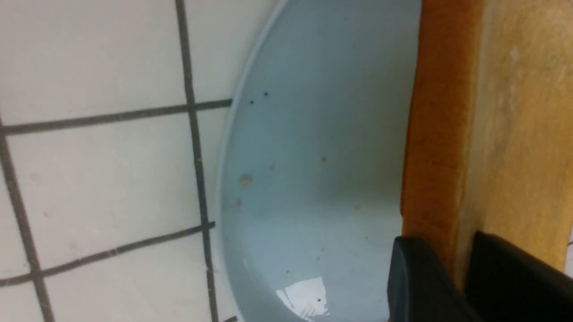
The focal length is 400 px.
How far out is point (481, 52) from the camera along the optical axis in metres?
0.098

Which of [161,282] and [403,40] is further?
[403,40]

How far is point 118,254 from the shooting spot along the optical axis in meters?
0.122

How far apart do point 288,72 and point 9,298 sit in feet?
0.340

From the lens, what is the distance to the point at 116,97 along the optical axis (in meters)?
0.110

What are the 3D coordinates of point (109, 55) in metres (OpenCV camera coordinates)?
(-0.047, -0.029, 0.106)

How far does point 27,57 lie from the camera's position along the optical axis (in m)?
0.098

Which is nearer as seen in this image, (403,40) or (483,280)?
(483,280)

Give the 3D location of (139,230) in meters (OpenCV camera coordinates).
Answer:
(-0.045, 0.020, 0.123)

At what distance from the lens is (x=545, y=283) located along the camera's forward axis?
0.093 m

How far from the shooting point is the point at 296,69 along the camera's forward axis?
13.4 cm

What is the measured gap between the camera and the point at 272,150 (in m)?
0.138

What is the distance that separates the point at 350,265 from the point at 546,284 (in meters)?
0.087

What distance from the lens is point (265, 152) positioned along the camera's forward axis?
136mm

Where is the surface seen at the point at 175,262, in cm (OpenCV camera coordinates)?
(-3.7, 3.2, 13.2)

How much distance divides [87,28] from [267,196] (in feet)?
0.241

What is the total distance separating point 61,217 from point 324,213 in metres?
0.089

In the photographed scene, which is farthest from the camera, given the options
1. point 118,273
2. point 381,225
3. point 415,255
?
point 381,225

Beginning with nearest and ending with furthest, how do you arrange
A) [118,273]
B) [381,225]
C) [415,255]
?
[415,255]
[118,273]
[381,225]

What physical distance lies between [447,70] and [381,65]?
0.059m

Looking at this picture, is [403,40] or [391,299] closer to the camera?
[391,299]

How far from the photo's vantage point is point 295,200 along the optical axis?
0.148m

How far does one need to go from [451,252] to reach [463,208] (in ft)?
0.037
